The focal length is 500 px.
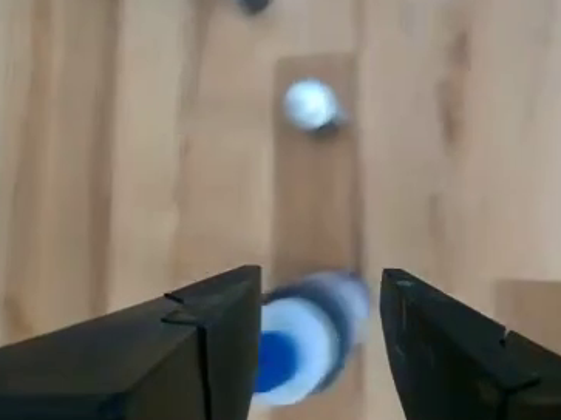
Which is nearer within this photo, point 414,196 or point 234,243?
point 414,196

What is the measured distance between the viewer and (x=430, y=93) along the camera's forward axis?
220 millimetres

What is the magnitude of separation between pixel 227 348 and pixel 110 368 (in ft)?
0.09

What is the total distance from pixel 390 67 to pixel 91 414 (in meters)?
0.21

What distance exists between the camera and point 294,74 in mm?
238

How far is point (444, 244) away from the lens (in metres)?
0.21

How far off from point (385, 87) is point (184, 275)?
132mm

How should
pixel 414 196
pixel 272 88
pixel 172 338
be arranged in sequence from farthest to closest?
pixel 272 88
pixel 414 196
pixel 172 338

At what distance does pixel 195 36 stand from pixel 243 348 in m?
0.21

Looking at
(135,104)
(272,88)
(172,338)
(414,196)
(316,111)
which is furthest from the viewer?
(135,104)

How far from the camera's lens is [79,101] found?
273 mm

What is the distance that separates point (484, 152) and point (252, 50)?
118 mm

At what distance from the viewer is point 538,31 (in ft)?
0.68

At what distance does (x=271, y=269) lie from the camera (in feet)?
0.78

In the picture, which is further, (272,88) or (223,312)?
(272,88)

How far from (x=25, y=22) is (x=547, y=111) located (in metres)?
0.28

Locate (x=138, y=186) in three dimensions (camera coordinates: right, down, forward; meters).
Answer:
(-0.074, -0.012, 0.260)

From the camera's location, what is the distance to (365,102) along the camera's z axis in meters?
0.23

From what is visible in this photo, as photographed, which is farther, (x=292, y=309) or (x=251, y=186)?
(x=251, y=186)

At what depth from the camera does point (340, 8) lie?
23.3cm

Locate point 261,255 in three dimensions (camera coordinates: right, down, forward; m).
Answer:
(-0.009, 0.022, 0.239)

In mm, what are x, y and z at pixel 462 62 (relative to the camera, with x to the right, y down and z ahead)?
(79, -64, 217)

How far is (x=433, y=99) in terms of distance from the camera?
21.9 centimetres
